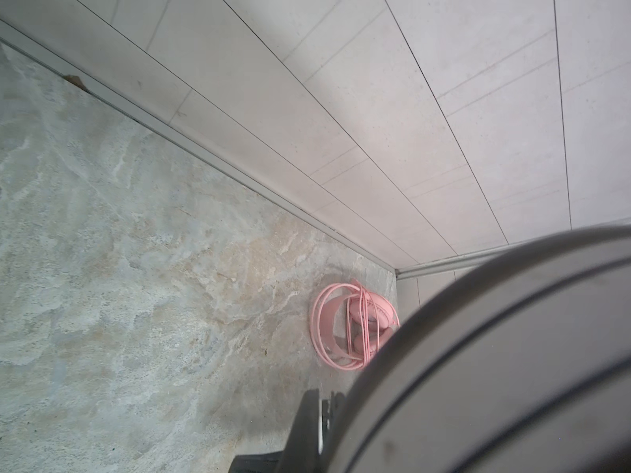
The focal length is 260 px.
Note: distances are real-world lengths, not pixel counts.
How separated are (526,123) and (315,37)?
1.106ft

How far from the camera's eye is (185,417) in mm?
334

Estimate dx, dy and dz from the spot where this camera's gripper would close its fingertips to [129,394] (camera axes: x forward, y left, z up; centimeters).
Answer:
(20.9, 21.5, -11.5)

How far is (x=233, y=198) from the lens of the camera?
48.0 centimetres

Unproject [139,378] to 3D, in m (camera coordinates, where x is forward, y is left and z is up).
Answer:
(0.310, 0.210, -0.158)

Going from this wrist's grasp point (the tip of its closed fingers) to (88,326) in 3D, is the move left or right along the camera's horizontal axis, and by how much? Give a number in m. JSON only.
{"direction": "left", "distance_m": 0.251}

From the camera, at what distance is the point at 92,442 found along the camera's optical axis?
26.7 cm

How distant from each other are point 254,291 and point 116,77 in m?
0.349

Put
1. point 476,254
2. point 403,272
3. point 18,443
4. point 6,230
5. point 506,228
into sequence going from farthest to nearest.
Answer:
point 403,272, point 476,254, point 506,228, point 6,230, point 18,443

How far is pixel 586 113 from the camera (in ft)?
1.263

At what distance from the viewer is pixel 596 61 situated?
32.7cm

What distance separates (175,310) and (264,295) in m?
0.152

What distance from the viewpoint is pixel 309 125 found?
1.445ft

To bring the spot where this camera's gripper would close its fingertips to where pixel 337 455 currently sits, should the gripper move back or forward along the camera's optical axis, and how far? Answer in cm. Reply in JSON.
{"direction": "back", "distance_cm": 3.1}

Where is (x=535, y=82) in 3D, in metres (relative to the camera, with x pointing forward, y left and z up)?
(0.354, -0.290, 0.188)

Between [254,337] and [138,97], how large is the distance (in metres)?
0.385

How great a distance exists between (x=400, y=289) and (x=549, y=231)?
44.4 centimetres

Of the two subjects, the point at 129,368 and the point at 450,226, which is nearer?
the point at 129,368

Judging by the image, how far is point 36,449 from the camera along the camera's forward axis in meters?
0.239

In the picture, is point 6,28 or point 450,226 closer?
point 6,28

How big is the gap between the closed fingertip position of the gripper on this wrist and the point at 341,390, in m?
0.538

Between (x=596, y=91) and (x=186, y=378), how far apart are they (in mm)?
653

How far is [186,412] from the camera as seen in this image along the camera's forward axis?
33.7 cm

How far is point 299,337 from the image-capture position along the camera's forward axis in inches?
20.04

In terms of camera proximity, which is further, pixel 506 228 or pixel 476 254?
pixel 476 254

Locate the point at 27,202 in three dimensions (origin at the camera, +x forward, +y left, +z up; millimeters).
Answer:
(284, 302, 33)

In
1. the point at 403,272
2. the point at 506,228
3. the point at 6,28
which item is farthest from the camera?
the point at 403,272
